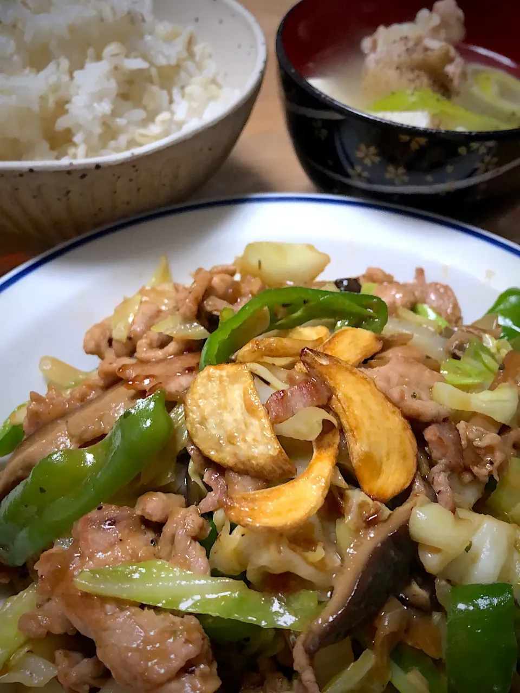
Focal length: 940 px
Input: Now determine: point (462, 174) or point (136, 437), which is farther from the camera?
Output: That's point (462, 174).
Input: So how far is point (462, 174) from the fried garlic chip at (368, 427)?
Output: Just about 10.3cm.
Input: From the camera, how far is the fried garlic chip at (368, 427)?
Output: Estimated at 17.7cm.
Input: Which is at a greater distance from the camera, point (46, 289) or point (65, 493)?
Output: My answer is point (46, 289).
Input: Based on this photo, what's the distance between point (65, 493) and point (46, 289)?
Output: Close to 7.4cm.
